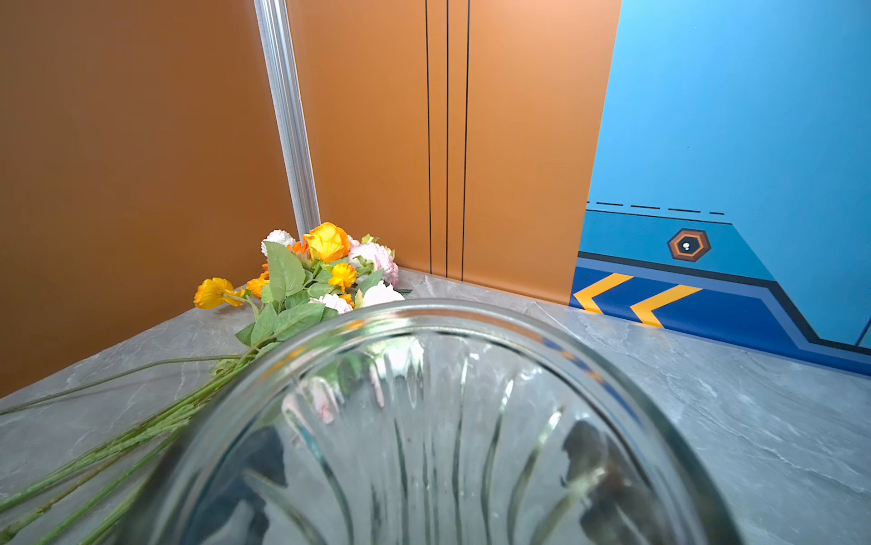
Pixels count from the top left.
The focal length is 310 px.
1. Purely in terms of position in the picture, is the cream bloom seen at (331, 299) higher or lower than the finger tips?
In the picture, the cream bloom seen at (331, 299) appears higher than the finger tips.
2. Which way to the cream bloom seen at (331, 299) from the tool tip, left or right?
The answer is left.
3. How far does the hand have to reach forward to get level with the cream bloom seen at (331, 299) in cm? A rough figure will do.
It's 27 cm.
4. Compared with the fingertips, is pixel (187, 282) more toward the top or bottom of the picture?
Pixel (187, 282) is closer to the top edge than the fingertips.
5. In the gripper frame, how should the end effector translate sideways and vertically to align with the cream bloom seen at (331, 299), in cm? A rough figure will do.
It's 13 cm to the left and 13 cm down in the gripper's frame.
